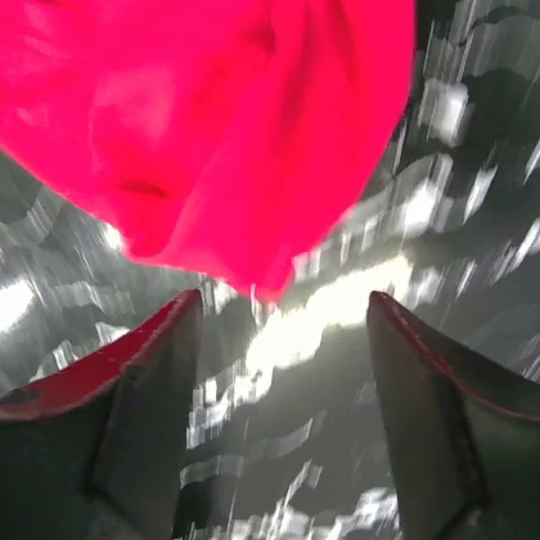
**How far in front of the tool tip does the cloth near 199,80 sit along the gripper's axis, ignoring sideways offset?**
About 0.083 m.

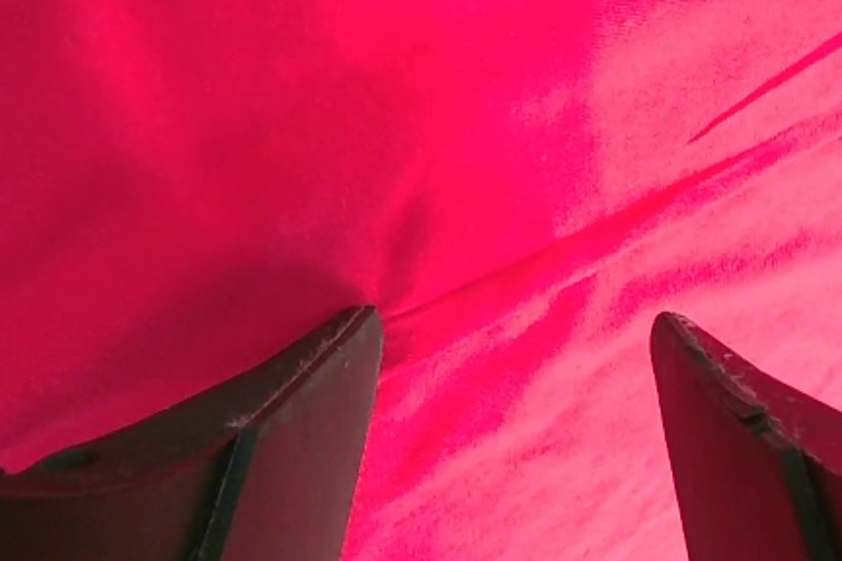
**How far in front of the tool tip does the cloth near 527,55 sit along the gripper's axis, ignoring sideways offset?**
About 0.040 m.

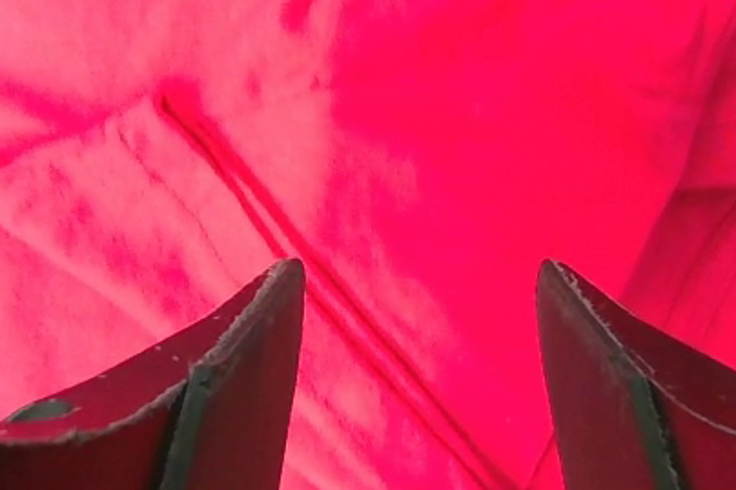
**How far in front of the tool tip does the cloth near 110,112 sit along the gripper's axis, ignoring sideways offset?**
About 0.064 m.

